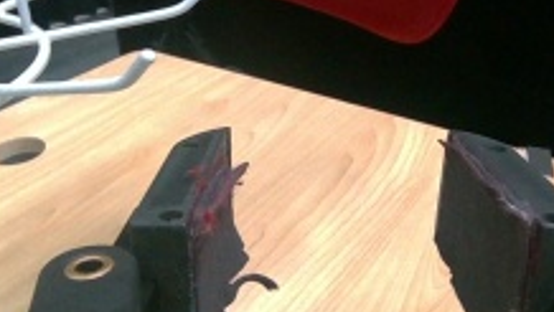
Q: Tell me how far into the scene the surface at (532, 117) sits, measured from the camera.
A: 1312 mm
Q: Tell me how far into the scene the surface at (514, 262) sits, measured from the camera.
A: 78 mm
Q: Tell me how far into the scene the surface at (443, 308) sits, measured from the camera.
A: 351 mm
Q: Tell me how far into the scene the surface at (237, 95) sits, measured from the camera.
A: 614 mm
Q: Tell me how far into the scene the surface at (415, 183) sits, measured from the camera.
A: 467 mm
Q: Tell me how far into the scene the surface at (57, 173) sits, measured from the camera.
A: 483 mm
